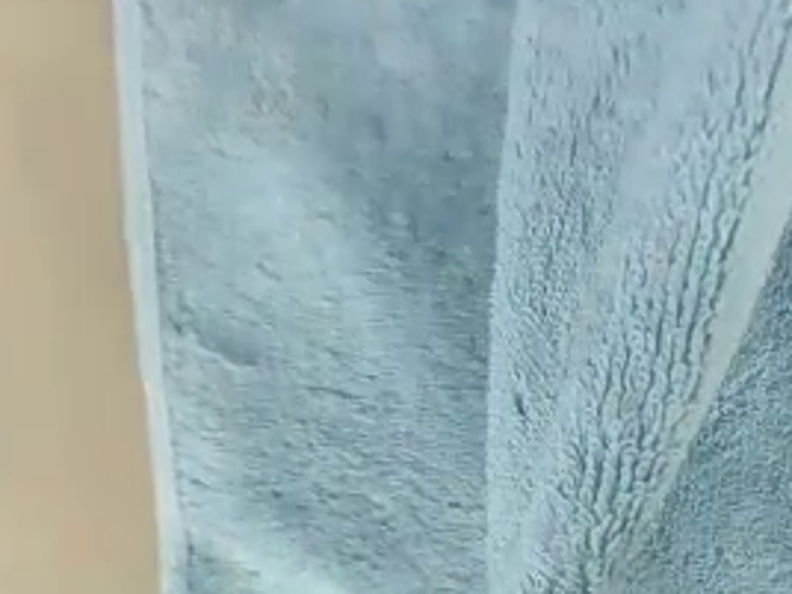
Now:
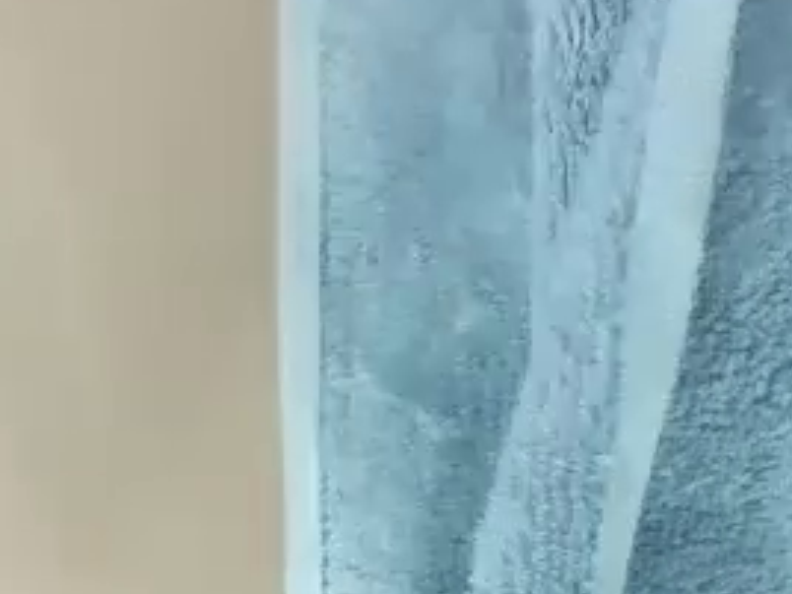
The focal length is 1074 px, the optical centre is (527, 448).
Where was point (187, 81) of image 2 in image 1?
[58, 132]
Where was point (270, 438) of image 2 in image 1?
[135, 388]
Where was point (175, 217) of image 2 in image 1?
[58, 229]
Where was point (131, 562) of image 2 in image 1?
[51, 489]
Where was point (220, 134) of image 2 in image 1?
[82, 168]
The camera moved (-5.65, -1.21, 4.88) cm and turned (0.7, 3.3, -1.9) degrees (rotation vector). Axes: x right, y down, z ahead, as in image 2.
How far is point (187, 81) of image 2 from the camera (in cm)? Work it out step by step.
Match in image 1: (58, 132)
Lens distortion: too large to triangulate
Depth by eye ≈ 15.0 cm
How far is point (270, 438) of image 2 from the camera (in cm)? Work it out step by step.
Match in image 1: (135, 388)
Lens distortion: too large to triangulate
Depth by eye ≈ 17.0 cm
